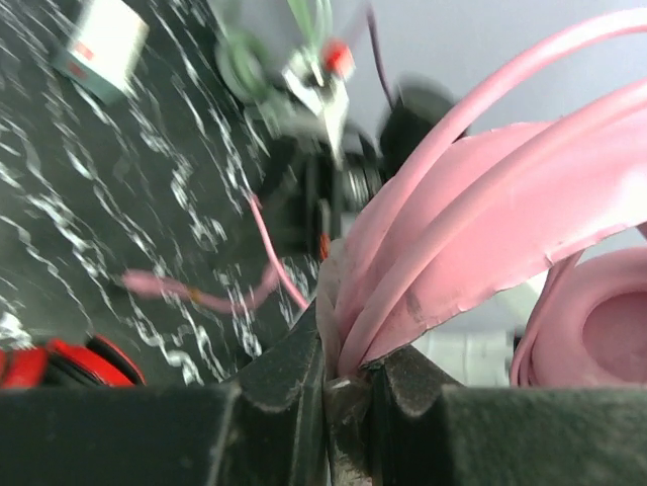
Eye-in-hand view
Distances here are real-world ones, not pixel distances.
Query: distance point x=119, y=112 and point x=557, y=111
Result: roughly 59.4 centimeters
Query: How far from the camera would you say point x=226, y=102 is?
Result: roughly 69.3 centimeters
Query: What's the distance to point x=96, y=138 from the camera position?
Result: roughly 49.9 centimeters
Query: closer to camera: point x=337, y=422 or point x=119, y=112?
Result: point x=337, y=422
